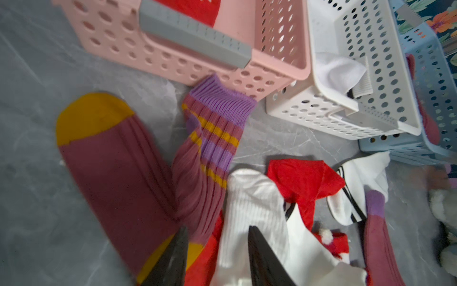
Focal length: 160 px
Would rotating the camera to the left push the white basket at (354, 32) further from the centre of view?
yes
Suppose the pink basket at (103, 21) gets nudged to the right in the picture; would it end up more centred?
yes
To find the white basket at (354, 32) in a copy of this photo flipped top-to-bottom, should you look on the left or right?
right
